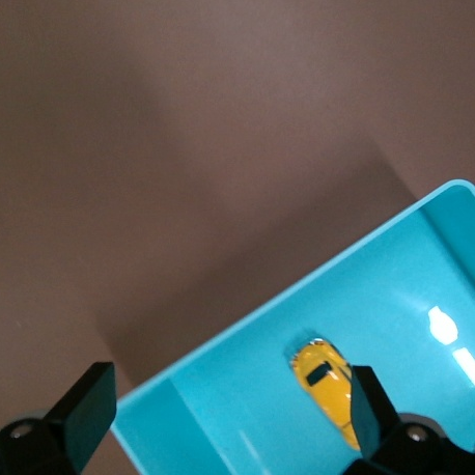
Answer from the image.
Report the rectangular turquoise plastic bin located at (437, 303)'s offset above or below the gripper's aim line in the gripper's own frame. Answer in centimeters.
The up/down move of the end effector in its own frame that lines it up with the rectangular turquoise plastic bin located at (437, 303) is 3.4 cm down.
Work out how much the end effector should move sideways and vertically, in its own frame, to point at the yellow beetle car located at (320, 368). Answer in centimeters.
Aligning the claw with the yellow beetle car located at (320, 368) in the gripper's frame takes 6.4 cm to the right and 8.6 cm down.
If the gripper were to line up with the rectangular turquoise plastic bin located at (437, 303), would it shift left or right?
Right, that's it.
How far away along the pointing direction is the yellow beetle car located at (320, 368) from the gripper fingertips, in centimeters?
17.9 cm ahead.
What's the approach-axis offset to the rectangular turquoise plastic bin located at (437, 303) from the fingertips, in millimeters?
The rectangular turquoise plastic bin located at (437, 303) is 203 mm ahead.
